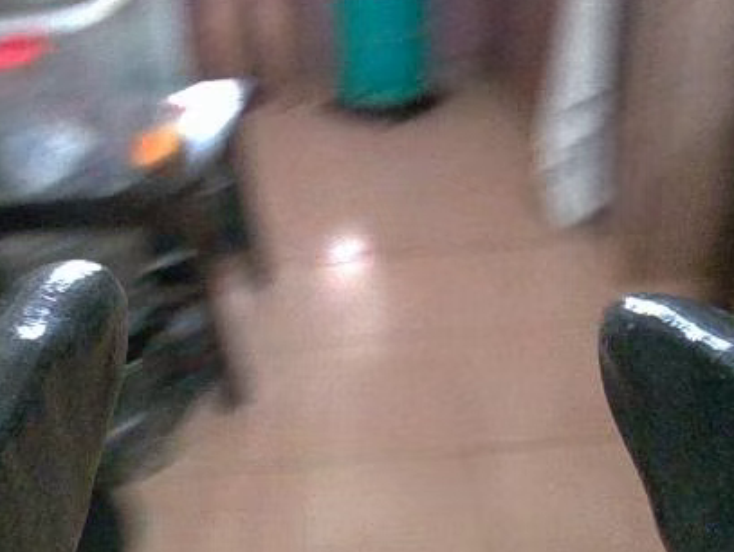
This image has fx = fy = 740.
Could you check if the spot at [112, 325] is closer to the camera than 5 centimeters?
no
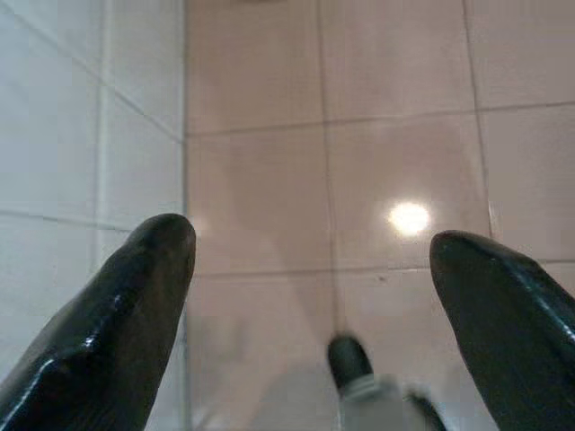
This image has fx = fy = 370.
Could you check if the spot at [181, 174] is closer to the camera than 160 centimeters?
yes
